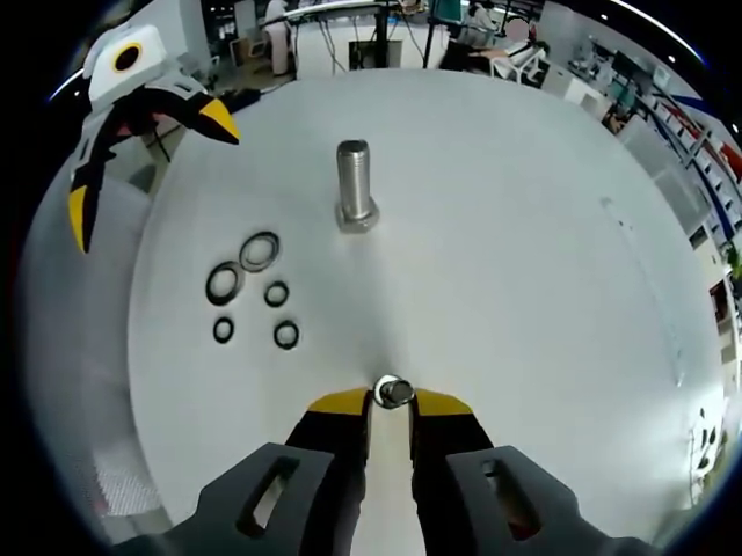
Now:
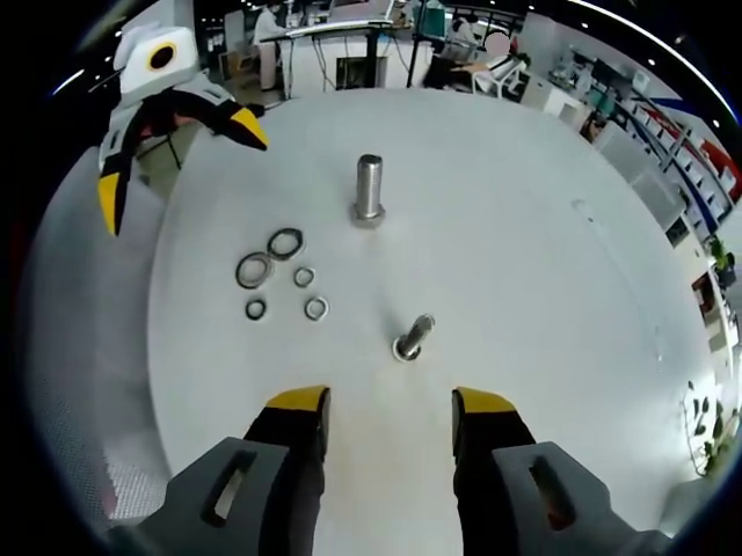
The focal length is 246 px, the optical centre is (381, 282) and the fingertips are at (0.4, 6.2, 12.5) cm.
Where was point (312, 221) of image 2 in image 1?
[292, 224]
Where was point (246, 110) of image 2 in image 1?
[217, 102]
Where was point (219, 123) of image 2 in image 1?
[189, 118]
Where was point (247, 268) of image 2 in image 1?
[218, 279]
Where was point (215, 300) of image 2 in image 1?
[185, 316]
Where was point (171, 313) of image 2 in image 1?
[146, 328]
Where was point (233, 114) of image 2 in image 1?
[202, 107]
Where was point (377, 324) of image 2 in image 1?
[359, 342]
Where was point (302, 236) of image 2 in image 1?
[278, 242]
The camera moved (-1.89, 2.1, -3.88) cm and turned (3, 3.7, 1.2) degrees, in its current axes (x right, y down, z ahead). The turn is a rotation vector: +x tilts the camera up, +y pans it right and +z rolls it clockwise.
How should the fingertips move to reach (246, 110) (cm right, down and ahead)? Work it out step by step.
Match in image 1: (217, 102)
Lens distortion: too large to triangulate
Depth by eye ≈ 15.7 cm
Right of the camera ≈ -12.3 cm
Down from the camera ≈ -15.7 cm
Offset = (right, down, depth) - fingertips = (-12.3, -15.7, 15.7) - (0.4, 6.2, 12.5) = (-12.7, -21.9, 3.2) cm
Would closing now pinch that exact spot? no
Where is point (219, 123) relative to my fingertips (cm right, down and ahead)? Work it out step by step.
Match in image 1: (189, 118)
Lens distortion: too large to triangulate
Depth by eye ≈ 15.0 cm
Right of the camera ≈ -14.6 cm
Down from the camera ≈ -14.4 cm
Offset = (right, down, depth) - fingertips = (-14.6, -14.4, 15.0) - (0.4, 6.2, 12.5) = (-15.0, -20.6, 2.5) cm
Would closing now pinch that exact spot? no
